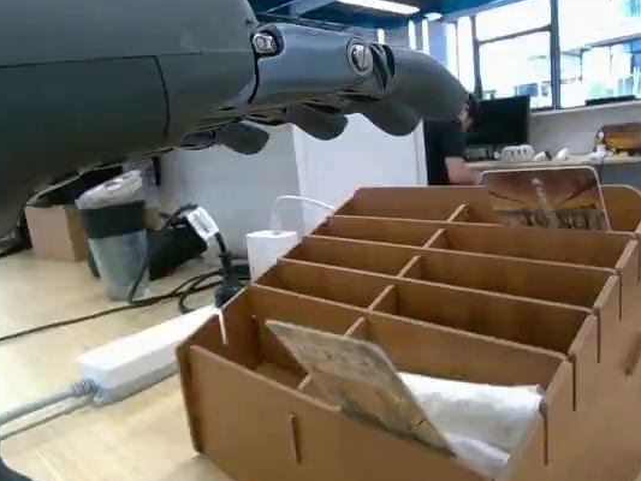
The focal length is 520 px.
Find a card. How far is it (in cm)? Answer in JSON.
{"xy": [542, 196], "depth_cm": 23.1}
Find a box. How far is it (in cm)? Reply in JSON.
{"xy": [496, 304], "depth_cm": 21.6}
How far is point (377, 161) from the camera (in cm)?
58.8
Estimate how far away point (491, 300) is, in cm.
21.7
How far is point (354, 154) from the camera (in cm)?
56.5
